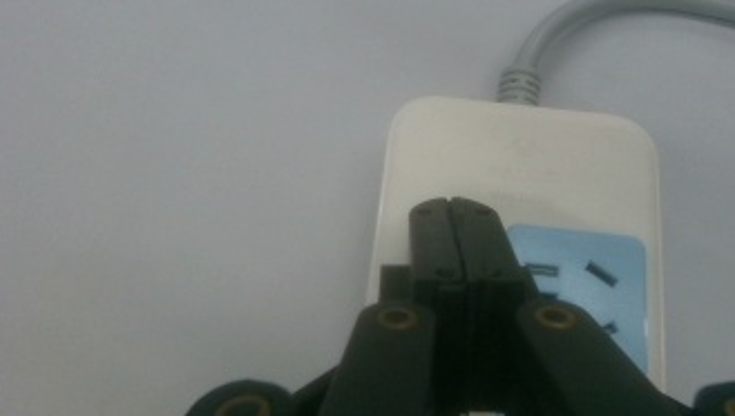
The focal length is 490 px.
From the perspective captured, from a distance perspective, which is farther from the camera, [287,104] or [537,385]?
[287,104]

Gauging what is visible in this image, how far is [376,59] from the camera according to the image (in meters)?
0.169

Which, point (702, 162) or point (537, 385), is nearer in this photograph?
point (537, 385)

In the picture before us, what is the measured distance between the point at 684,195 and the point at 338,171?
0.369ft

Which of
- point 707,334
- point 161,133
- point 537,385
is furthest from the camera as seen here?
point 161,133

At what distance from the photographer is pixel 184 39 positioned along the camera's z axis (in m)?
0.175

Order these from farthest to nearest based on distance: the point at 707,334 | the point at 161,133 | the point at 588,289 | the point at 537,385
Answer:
1. the point at 161,133
2. the point at 707,334
3. the point at 588,289
4. the point at 537,385

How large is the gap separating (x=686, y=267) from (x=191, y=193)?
15.7 centimetres

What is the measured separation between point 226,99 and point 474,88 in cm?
8.4

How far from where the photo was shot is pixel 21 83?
17.3 cm

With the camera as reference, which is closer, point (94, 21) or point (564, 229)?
point (564, 229)

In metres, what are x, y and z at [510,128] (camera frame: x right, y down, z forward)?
(0.039, -0.021, 0.128)

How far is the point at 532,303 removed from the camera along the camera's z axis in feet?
0.247

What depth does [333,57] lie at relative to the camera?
170mm

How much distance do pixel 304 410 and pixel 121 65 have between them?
0.504 ft

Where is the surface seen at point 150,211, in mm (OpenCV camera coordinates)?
(-68, 1, 158)

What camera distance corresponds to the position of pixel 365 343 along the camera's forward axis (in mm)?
69

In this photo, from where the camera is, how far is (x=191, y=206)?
0.158 m

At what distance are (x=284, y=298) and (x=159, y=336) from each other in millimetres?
38

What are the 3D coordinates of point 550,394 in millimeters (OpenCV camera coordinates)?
(23, 23, 59)

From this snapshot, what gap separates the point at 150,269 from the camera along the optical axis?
0.153 metres

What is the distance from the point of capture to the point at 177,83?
170mm

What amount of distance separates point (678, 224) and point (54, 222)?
0.196 m
